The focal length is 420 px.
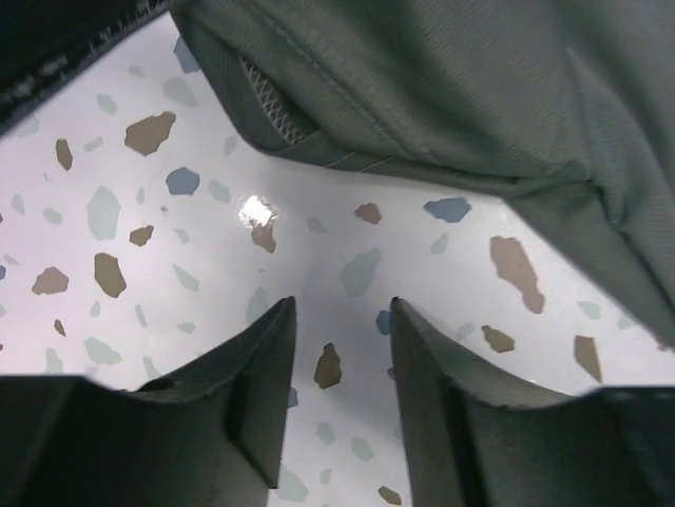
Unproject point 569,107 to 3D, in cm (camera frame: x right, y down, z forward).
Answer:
(6.2, -4.3, 11.5)

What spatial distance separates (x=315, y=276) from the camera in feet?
0.544

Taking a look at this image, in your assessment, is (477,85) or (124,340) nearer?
(477,85)

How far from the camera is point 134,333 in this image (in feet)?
0.619

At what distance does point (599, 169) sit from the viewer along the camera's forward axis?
4.88 inches

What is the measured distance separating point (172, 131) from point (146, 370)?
0.108m

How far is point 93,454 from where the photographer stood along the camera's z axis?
3.6cm

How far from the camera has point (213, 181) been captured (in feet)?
0.560

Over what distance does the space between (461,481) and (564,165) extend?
94mm

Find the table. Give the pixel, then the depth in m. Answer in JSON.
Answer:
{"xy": [338, 264], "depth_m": 0.163}

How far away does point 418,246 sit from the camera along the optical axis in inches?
6.11

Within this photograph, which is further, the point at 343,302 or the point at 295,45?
the point at 343,302

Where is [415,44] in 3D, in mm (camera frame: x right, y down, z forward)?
(18, -56, 107)

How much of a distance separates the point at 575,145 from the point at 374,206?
69mm

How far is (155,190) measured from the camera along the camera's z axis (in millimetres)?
177

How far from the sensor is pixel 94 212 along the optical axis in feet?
0.609

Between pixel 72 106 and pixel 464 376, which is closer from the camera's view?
pixel 464 376

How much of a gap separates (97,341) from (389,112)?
17.0 centimetres
